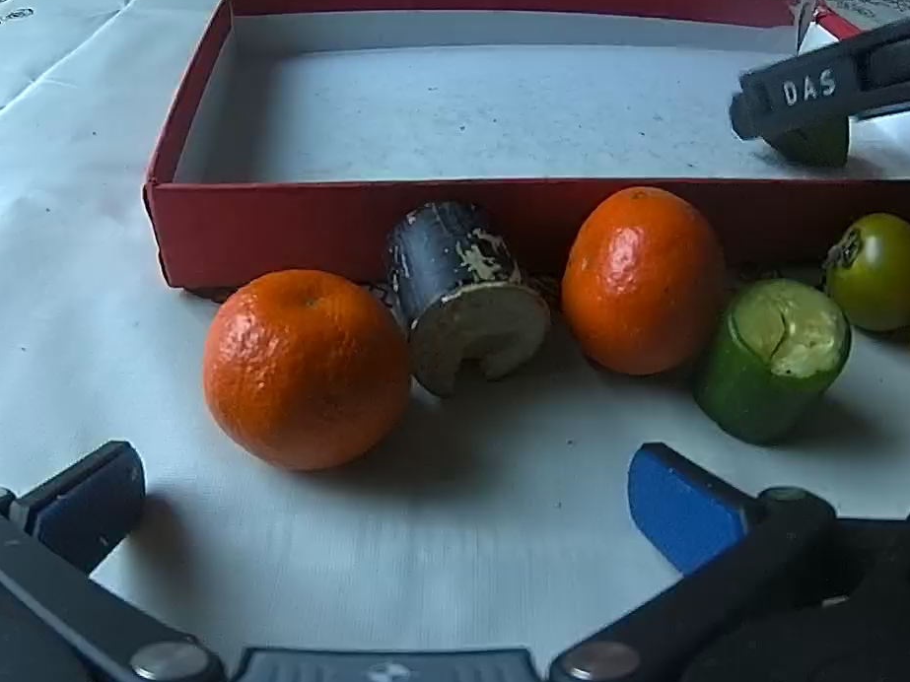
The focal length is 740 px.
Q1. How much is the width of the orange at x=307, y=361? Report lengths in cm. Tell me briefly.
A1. Around 4.2cm across.

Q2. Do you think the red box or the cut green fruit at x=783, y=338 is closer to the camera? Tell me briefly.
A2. Closer: the cut green fruit

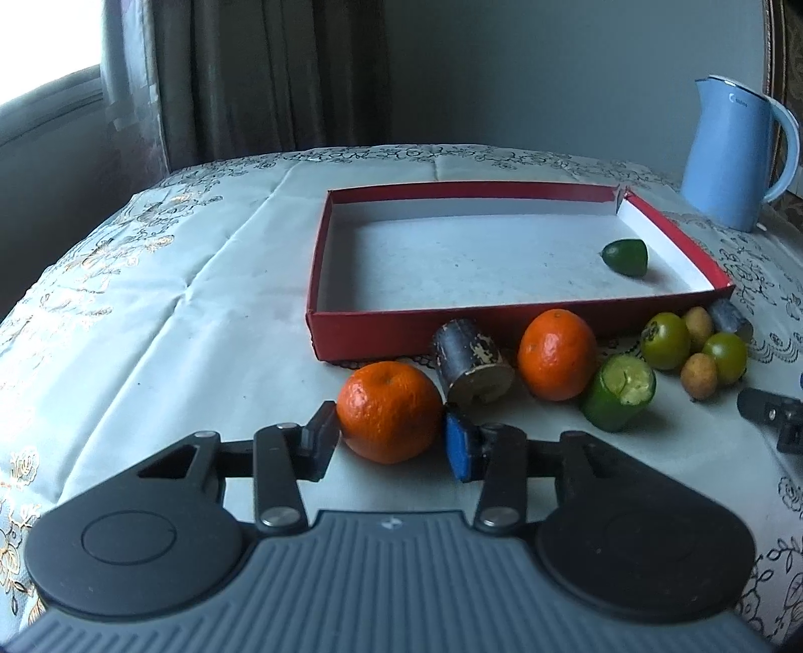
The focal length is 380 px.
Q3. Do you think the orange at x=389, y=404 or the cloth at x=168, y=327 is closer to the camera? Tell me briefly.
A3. Closer: the orange

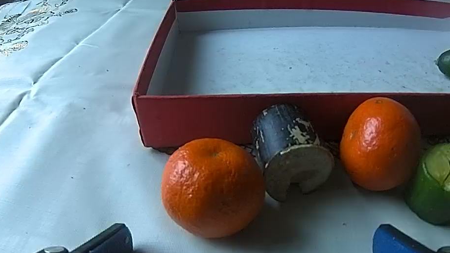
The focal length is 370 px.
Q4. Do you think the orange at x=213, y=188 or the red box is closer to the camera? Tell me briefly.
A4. Closer: the orange

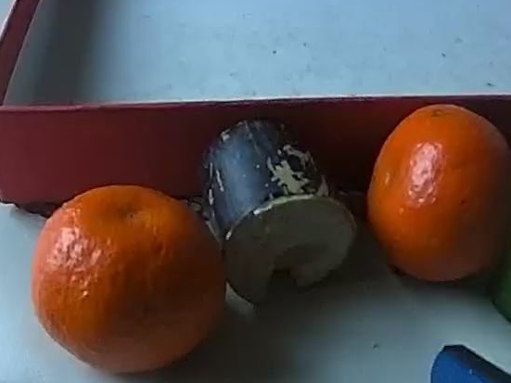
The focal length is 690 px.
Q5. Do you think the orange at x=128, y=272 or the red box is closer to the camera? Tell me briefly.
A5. Closer: the orange

